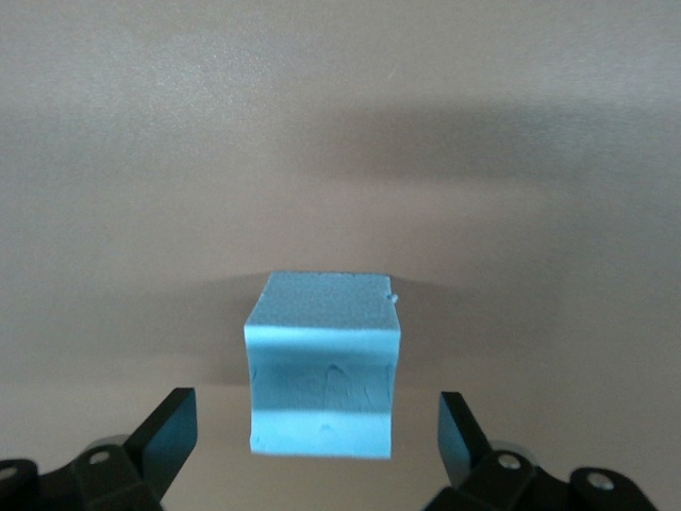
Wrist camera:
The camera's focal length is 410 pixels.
I want to know how far the point at (20, 63) is from the camera. Reply in plain English.
Along the camera's viewing axis, the point at (20, 63) is 17.4 cm out.
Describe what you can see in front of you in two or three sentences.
A light blue block sits on a plain greyish-beige surface, with soft shadows around it. The black fingers of my gripper reach in from the bottom left and bottom right corners, and the block is between and beyond them.
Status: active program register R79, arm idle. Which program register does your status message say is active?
Register R79
Going by depth from the camera, is the blue block @ (320, 366) the nearer one relative to the point at (597, 164)? Answer yes or no.
Yes.
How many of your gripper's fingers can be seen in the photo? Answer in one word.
Two
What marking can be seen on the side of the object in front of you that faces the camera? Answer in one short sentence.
It has a faint curved scratch or dent in it.
what is distance of the point at (362, 443) to the camera
Reply in plain English.
The estimated depth of the point at (362, 443) from the camera is 15.8 cm.
